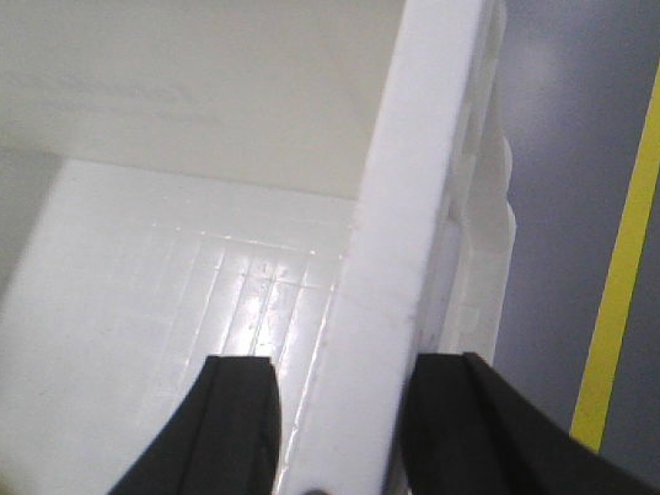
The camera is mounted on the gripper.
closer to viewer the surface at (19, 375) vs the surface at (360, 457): surface at (360, 457)
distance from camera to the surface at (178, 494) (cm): 8
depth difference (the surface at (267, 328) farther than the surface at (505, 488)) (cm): 26
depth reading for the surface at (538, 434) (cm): 8
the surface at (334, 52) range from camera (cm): 23
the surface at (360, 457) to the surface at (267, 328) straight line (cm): 25
